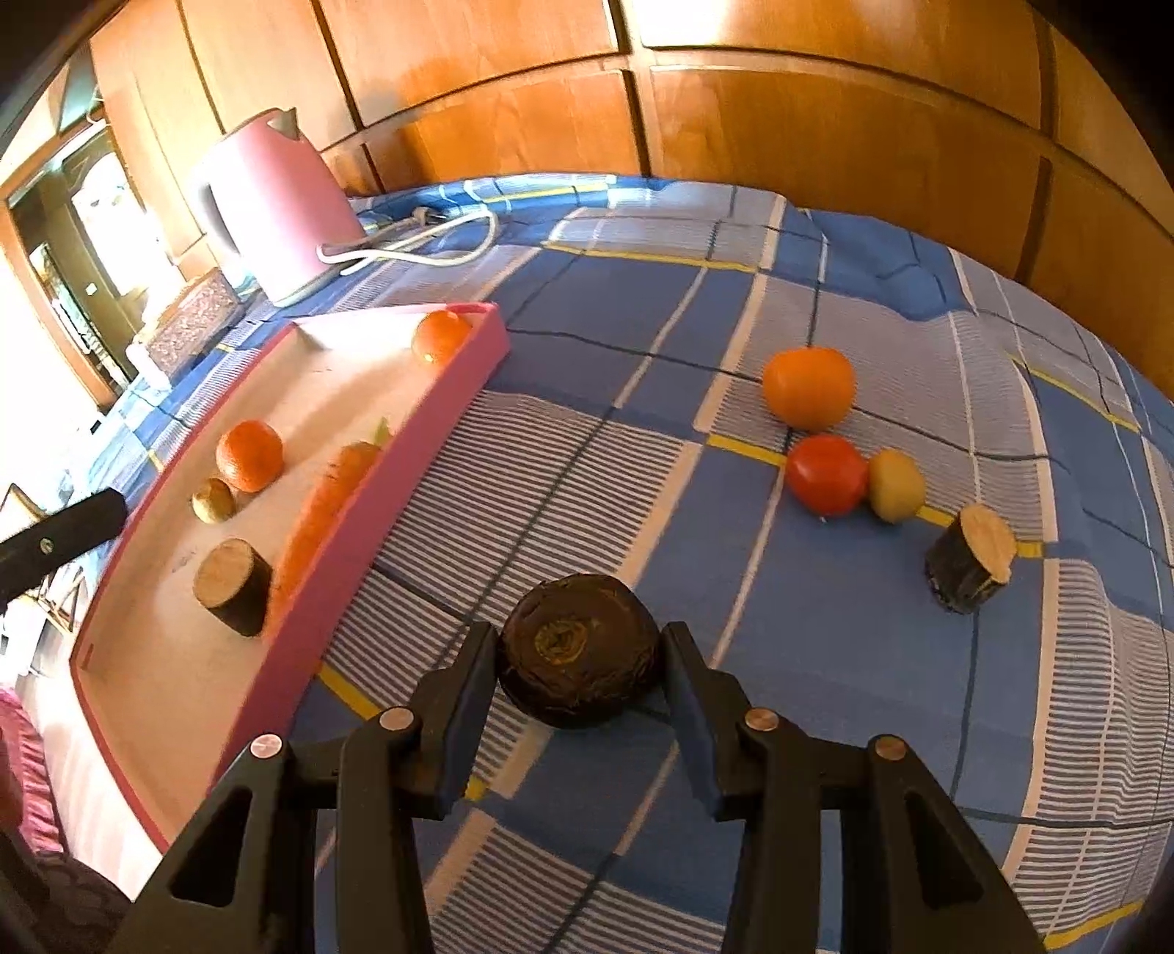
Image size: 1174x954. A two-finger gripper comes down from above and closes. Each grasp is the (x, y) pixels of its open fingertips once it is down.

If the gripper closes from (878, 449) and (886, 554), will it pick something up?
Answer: Yes

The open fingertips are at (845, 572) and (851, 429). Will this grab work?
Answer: No

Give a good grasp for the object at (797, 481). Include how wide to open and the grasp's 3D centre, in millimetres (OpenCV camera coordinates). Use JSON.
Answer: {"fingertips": [[825, 562], [870, 437]], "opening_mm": 70, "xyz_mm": [104, -8, 148]}

